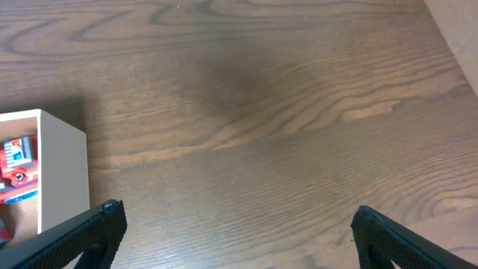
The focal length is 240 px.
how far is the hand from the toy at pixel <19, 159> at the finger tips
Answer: 300 mm
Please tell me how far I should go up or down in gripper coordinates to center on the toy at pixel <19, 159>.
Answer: down by 67 mm
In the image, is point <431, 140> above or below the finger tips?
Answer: above
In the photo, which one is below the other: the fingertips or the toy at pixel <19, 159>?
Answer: the fingertips
